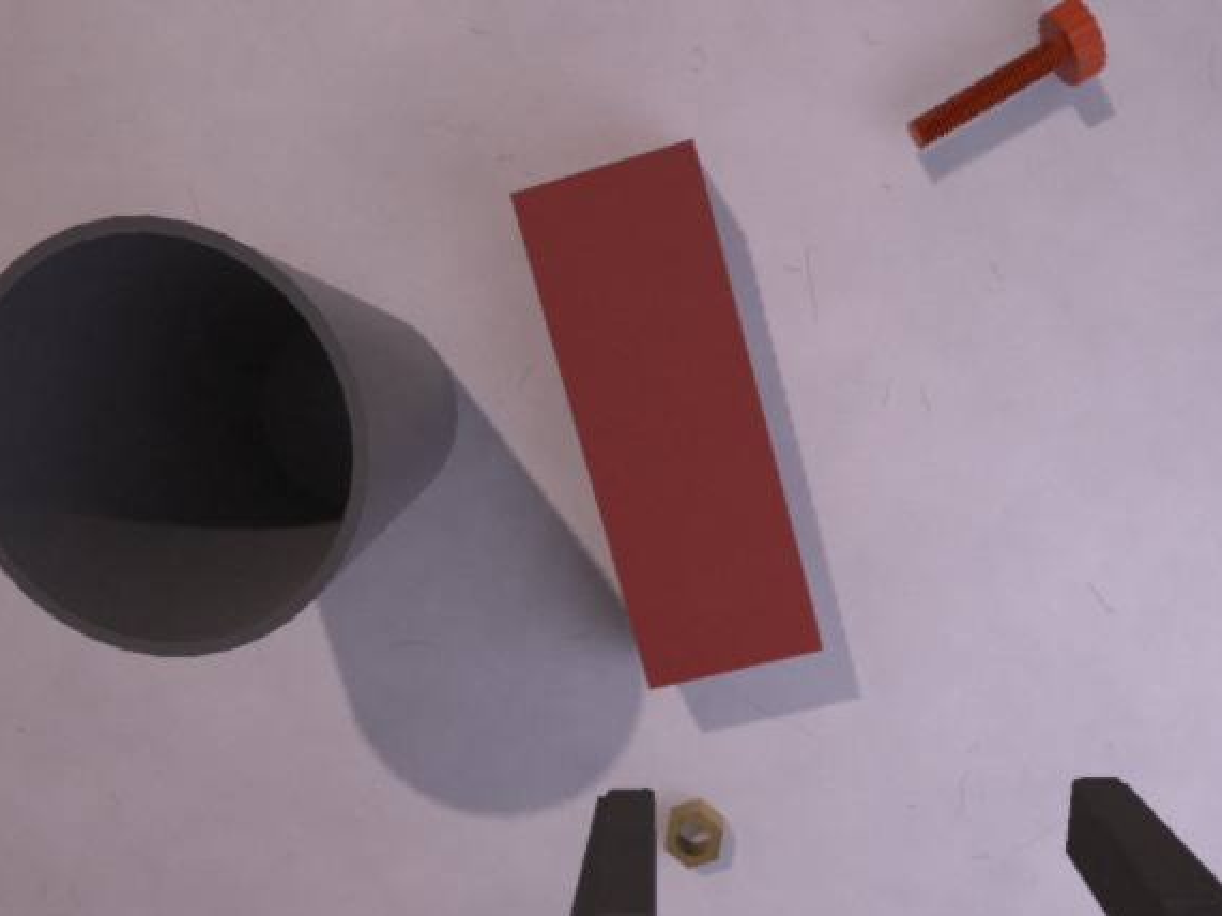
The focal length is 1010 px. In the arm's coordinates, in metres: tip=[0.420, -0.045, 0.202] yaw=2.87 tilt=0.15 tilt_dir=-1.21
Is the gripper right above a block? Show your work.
Block: pixel (668, 414)
Where the gripper would land: (815, 613)
Offset right in the picture ~ -0.038 m
Offset up in the picture ~ 0.059 m
Picture right, in the arm's axes = (cos(yaw), sin(yaw)) = (cos(2.87), sin(2.87)) = (-0.963, 0.268)
Picture up, in the arm's axes = (-sin(yaw), cos(yaw)) = (-0.268, -0.963)
Move = offset right * picture right + offset up * picture up = -0.038 * (-0.963, 0.268) + 0.059 * (-0.268, -0.963) = (0.021, -0.067) m
Target = tip + move = (0.420, -0.045) + (0.021, -0.067) = (0.441, -0.112) m
Length of the move = sqrt(0.021**2 + (-0.067)**2) = 0.070 m
Lined up (within 0.02 m)? 0.070 >= 0.02, so no
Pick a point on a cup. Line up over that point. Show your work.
Cup: pixel (191, 433)
Where the gripper would land: (815, 613)
Offset right in the picture ~ -0.160 m
Offset up in the picture ~ 0.057 m
Picture right, in the arm's axes = (cos(yaw), sin(yaw)) = (cos(2.87), sin(2.87)) = (-0.963, 0.268)
Picture up, in the arm's axes = (-sin(yaw), cos(yaw)) = (-0.268, -0.963)
Move = offset right * picture right + offset up * picture up = -0.160 * (-0.963, 0.268) + 0.057 * (-0.268, -0.963) = (0.139, -0.098) m
Target = tip + move = (0.420, -0.045) + (0.139, -0.098) = (0.559, -0.143) m
Length of the move = sqrt(0.139**2 + (-0.098)**2) = 0.170 m
Lined up already (within 0.02 m)? 0.170 >= 0.02, so no
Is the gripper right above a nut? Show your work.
Nut: pixel (692, 848)
Where the gripper would land: (815, 613)
Offset right in the picture ~ -0.035 m
Offset up in the picture ~ -0.070 m
Picture right, in the arm's axes = (cos(yaw), sin(yaw)) = (cos(2.87), sin(2.87)) = (-0.963, 0.268)
Picture up, in the arm's axes = (-sin(yaw), cos(yaw)) = (-0.268, -0.963)
Move = offset right * picture right + offset up * picture up = -0.035 * (-0.963, 0.268) + (-0.070) * (-0.268, -0.963) = (0.052, 0.058) m
Target = tip + move = (0.420, -0.045) + (0.052, 0.058) = (0.472, 0.013) m
Length of the move = sqrt(0.052**2 + 0.058**2) = 0.078 m
Lined up (within 0.02 m)? 0.078 >= 0.02, so no
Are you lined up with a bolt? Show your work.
Bolt: pixel (1056, 54)
Where the gripper would land: (815, 613)
Offset right in the picture ~ 0.057 m
Offset up in the picture ~ 0.143 m
Picture right, in the arm's axes = (cos(yaw), sin(yaw)) = (cos(2.87), sin(2.87)) = (-0.963, 0.268)
Picture up, in the arm's axes = (-sin(yaw), cos(yaw)) = (-0.268, -0.963)
Move = offset right * picture right + offset up * picture up = 0.057 * (-0.963, 0.268) + 0.143 * (-0.268, -0.963) = (-0.093, -0.122) m
Target = tip + move = (0.420, -0.045) + (-0.093, -0.122) = (0.327, -0.167) m
Length of the move = sqrt((-0.093)**2 + (-0.122)**2) = 0.153 m
Lined up (within 0.02 m)? 0.153 >= 0.02, so no
